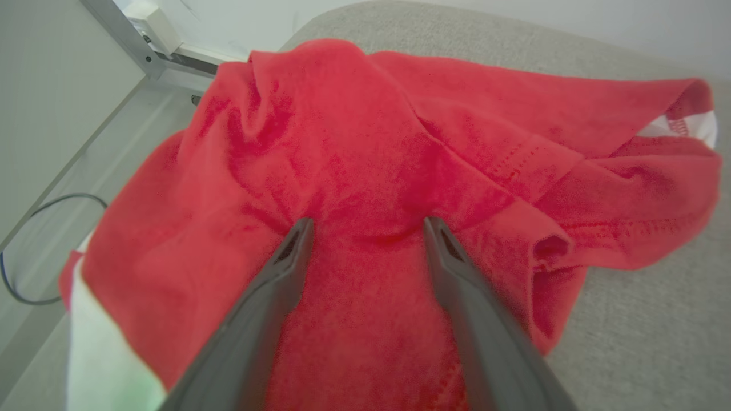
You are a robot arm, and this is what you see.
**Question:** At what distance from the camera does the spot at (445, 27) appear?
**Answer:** approx. 0.201 m

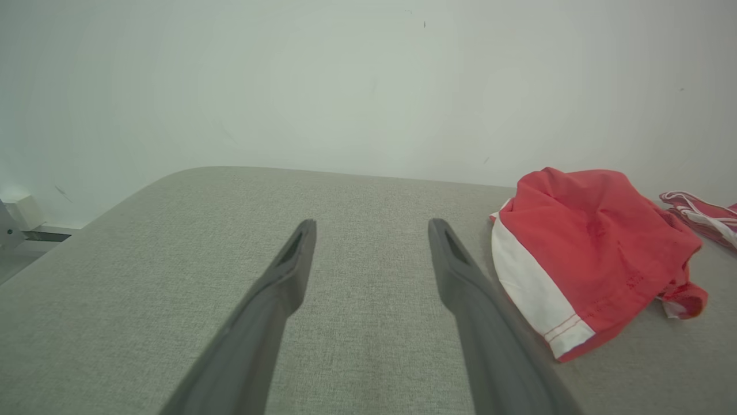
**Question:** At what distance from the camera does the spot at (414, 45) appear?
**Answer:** approx. 0.520 m

